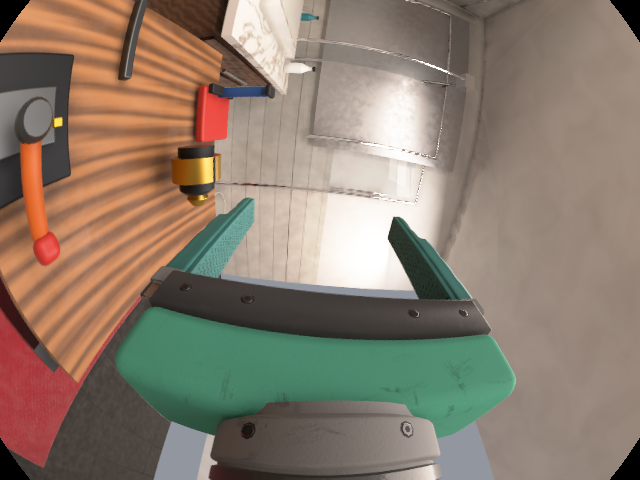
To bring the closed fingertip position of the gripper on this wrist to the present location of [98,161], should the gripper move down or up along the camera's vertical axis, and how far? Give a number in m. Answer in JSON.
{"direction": "up", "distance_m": 0.087}

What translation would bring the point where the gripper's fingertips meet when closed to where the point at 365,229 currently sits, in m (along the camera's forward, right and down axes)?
(2.071, 0.461, -0.087)

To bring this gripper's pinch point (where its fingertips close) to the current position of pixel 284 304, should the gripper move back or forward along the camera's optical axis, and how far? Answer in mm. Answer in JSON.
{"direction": "back", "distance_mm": 136}

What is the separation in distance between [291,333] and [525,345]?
191.5 centimetres

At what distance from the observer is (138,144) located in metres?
0.266

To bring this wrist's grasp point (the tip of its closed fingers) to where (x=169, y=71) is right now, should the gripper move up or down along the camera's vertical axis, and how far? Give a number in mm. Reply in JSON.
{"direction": "up", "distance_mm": 298}

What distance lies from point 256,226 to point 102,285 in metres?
2.074

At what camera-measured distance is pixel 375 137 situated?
1804mm

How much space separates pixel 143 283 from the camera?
32.6 cm

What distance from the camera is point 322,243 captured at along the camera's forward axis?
92.42 inches

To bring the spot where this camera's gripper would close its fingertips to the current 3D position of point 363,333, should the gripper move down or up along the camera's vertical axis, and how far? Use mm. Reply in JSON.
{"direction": "down", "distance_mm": 48}

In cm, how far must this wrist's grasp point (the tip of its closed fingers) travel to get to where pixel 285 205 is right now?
200.6

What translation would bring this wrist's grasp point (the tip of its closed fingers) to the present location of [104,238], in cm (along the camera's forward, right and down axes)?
(1.6, -31.6, 1.8)

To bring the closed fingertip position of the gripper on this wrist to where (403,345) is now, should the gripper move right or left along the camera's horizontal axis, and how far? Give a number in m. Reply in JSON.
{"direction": "right", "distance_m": 0.022}

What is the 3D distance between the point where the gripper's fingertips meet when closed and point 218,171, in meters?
0.261

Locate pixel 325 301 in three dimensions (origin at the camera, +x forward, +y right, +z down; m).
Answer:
(0.076, 0.002, 0.021)

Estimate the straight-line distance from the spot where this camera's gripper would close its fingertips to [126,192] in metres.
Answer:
0.321

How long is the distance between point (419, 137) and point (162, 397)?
221.6 cm

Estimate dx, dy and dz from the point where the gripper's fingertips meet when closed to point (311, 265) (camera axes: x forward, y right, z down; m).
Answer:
(2.261, -0.096, 0.299)

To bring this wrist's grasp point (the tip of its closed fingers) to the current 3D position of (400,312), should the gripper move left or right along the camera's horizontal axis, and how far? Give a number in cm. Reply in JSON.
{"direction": "right", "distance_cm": 2.5}
